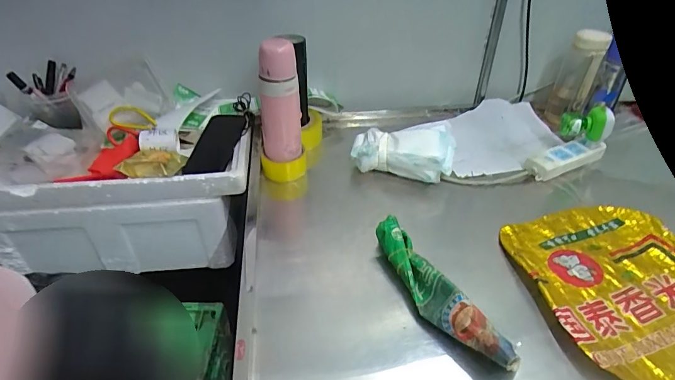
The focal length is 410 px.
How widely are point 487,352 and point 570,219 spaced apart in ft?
1.10

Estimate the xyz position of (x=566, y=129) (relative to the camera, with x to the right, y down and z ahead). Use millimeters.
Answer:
(442, -117, 797)

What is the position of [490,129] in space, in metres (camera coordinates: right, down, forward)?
(0.339, -0.134, 0.910)

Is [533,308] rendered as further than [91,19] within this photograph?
No

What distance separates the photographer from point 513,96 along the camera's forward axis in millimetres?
1008

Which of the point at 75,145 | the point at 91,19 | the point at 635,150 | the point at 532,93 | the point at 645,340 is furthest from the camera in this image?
the point at 532,93

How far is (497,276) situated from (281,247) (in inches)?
18.74

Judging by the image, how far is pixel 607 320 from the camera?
545 millimetres

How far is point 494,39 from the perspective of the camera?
930mm

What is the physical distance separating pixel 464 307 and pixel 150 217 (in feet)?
1.82

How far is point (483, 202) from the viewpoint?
72.6cm

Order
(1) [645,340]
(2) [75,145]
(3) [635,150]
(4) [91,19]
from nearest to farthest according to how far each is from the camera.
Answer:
1. (1) [645,340]
2. (2) [75,145]
3. (4) [91,19]
4. (3) [635,150]

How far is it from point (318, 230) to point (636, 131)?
2.441ft

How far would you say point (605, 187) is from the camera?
30.65 inches

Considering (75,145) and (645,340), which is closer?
(645,340)

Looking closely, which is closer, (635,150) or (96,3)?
(96,3)

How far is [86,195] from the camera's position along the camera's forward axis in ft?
2.30

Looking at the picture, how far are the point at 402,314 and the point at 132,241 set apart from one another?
0.53 metres

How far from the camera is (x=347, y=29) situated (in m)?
0.79

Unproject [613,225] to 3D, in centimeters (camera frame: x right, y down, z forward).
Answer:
(45.8, 5.9, 68.4)

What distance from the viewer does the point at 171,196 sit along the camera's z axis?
71.9 centimetres

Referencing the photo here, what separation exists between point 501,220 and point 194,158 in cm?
56.8

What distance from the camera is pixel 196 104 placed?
34.63 inches
